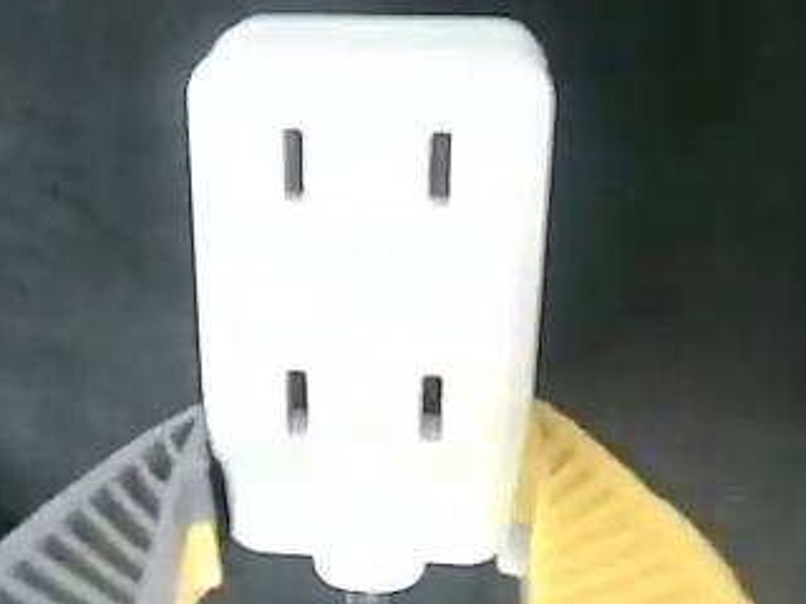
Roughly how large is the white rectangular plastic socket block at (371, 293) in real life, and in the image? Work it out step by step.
Physical size ≈ 5.7 cm
Opposite edges: (371, 18), (371, 590)
Size in the image = 590 − 18 = 572 px
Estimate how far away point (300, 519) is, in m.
0.116
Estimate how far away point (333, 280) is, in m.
0.106
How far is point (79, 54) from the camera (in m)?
0.135
